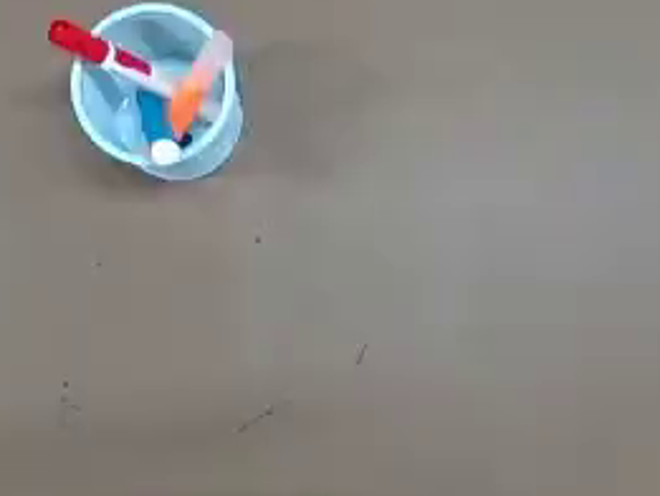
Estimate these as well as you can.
Camera-to-point at (582, 484) range? Tell me briefly.
Depth: 0.626 metres.

Camera-to-point at (577, 92) range? Tell me briefly.
Depth: 0.640 metres.

Camera-to-point at (388, 92) range? Tell me briefly.
Depth: 0.644 metres.

Camera-to-point at (605, 115) range? Tell me briefly.
Depth: 0.639 metres.

Camera-to-point at (600, 221) range? Tell me briefly.
Depth: 0.635 metres.

Camera-to-point at (582, 449) range? Tell me briefly.
Depth: 0.627 metres.

i need the depth for the point at (590, 385)
Tell me briefly.
Around 0.629 metres.

How far is it from the point at (577, 92) over to the point at (600, 221)? Tell me briefly.
About 0.086 metres, straight-line.

